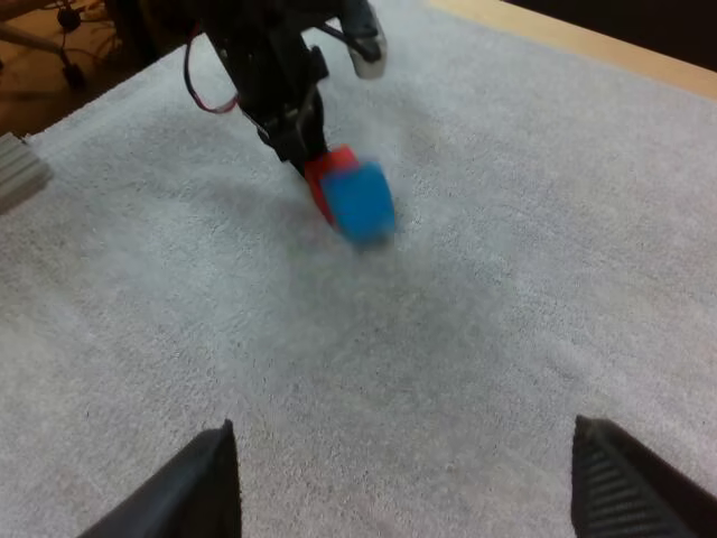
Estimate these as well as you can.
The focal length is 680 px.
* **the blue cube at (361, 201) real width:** 0.045m
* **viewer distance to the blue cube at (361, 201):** 0.485m
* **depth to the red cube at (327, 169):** 0.505m
